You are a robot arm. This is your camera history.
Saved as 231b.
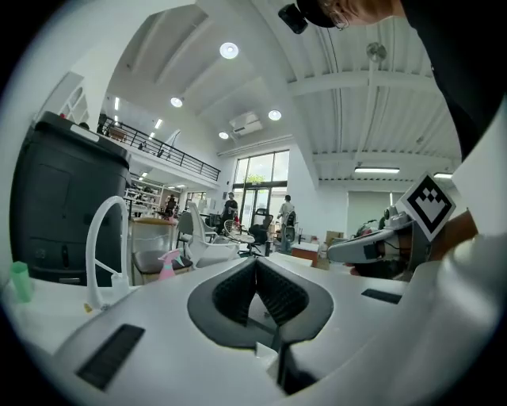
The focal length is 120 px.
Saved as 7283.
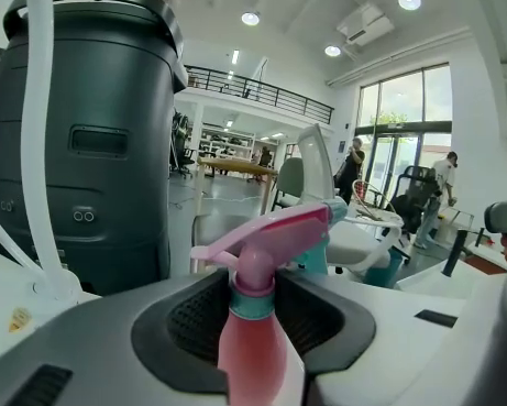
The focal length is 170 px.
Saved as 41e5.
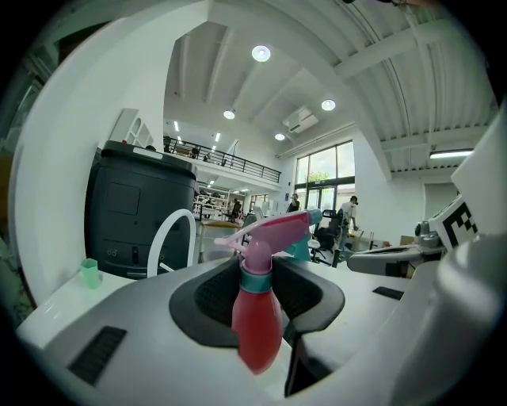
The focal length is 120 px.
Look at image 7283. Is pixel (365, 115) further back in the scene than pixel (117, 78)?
Yes
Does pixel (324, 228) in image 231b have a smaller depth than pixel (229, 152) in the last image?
Yes
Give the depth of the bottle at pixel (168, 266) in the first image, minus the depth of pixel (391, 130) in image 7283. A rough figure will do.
-12 ft
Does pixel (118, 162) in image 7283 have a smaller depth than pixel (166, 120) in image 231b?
Yes
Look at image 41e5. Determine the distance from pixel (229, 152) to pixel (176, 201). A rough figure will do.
21 ft
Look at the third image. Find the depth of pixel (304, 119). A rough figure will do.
14 ft
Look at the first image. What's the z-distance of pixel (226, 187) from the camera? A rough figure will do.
22 ft
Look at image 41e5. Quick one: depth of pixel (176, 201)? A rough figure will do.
2 ft
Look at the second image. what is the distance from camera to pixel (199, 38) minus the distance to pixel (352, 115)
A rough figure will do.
-4 ft
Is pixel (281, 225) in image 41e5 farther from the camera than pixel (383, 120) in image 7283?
No
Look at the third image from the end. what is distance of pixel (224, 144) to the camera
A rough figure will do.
23 ft
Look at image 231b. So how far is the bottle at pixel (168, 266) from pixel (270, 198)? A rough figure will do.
18 ft
